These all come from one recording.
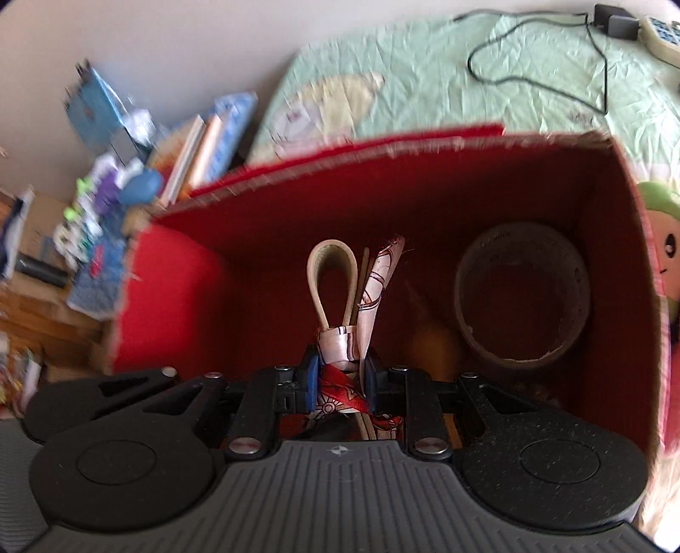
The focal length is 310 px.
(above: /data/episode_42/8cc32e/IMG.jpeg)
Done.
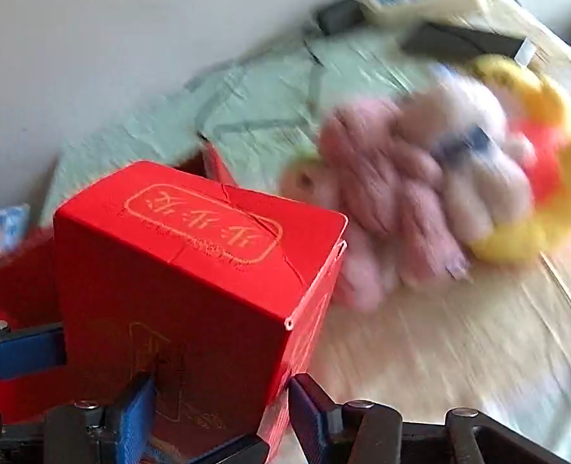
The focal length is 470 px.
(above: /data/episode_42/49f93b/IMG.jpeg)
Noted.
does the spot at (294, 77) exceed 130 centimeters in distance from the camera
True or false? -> false
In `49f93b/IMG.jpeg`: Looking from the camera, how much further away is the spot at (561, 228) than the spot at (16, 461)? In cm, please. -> 22.7 centimeters
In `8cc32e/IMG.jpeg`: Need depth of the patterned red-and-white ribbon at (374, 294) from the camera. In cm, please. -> 12.2 centimeters
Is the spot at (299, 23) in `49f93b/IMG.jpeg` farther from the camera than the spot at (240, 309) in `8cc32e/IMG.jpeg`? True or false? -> true
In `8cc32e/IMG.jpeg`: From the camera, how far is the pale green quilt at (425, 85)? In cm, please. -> 27.8 centimeters
